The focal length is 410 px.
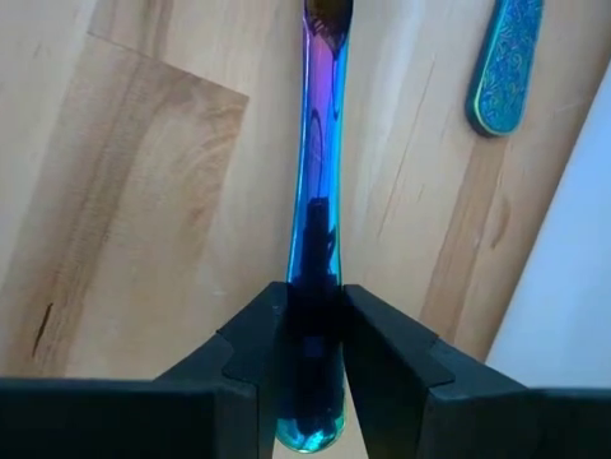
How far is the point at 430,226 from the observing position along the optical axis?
13.4 cm

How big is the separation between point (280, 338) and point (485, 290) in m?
0.091

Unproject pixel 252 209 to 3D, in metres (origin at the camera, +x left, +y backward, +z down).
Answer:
(0.015, -0.113, -0.005)

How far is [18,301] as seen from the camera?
0.093 m

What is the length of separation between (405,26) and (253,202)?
2.88 inches

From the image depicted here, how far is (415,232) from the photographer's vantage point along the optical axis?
0.432 ft

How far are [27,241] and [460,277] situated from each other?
125 millimetres

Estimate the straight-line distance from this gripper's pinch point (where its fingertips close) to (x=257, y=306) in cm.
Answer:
2.6

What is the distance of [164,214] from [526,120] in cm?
12.4

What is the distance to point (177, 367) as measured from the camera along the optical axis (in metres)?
0.062

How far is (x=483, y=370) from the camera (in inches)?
2.55

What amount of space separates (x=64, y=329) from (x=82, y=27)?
0.244ft

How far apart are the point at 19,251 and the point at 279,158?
70 millimetres

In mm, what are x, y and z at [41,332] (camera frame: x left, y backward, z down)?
(64, -94, 25)

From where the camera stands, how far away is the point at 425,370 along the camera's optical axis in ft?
0.209

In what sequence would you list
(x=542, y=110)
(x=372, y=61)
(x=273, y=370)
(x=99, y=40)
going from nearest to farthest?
1. (x=273, y=370)
2. (x=99, y=40)
3. (x=372, y=61)
4. (x=542, y=110)

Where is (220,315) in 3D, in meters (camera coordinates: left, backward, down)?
(0.023, -0.109, 0.023)

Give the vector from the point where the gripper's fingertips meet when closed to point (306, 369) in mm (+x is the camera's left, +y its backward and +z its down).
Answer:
(2, 9, 14)

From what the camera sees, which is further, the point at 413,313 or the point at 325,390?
the point at 413,313

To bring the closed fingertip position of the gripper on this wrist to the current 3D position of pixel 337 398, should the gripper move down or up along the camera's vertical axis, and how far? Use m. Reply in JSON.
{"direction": "down", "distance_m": 0.022}

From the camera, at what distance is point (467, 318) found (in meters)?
0.139

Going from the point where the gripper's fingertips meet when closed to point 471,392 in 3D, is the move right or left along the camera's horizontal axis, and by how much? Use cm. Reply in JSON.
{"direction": "right", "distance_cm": 2.1}

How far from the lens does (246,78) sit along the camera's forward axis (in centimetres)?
11.2

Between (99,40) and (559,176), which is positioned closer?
(99,40)

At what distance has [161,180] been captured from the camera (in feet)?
0.343

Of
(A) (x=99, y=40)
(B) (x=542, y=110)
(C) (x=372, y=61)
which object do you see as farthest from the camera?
(B) (x=542, y=110)
